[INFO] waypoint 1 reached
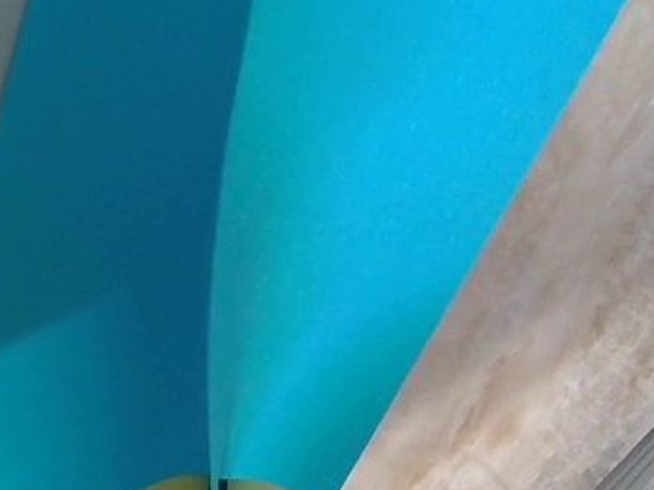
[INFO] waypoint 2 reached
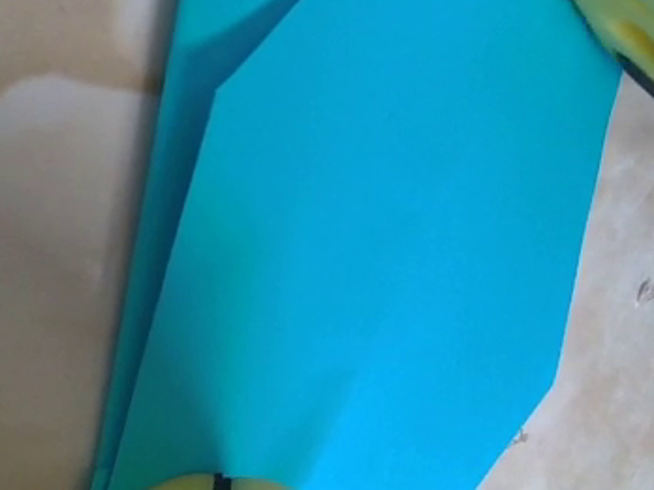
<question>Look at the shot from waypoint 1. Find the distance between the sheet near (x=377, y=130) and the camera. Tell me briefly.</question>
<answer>Around 14.5 cm.</answer>
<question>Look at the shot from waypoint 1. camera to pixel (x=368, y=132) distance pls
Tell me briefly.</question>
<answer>That's 14.4 cm.</answer>
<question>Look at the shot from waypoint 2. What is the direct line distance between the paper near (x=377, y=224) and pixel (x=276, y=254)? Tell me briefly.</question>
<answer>My estimate is 1.7 cm.</answer>
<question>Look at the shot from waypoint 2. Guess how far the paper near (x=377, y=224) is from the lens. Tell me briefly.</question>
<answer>I'd estimate 9.8 cm.</answer>
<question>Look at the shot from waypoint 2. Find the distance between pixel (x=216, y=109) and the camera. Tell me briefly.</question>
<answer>It's roughly 7.5 cm from the lens.</answer>
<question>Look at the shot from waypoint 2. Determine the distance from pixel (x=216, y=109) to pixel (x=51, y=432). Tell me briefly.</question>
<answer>~3.8 cm</answer>
